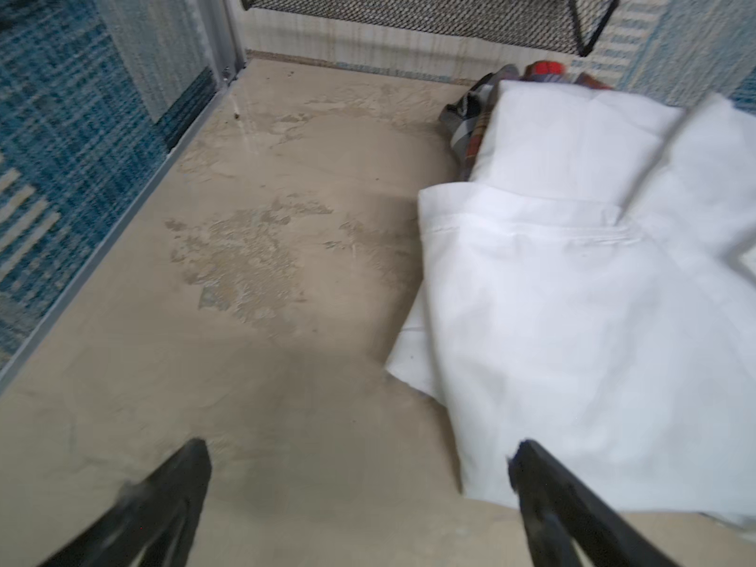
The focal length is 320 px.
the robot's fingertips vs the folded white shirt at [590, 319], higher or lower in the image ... lower
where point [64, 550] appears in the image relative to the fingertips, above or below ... below
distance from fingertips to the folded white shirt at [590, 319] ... 13.6 centimetres
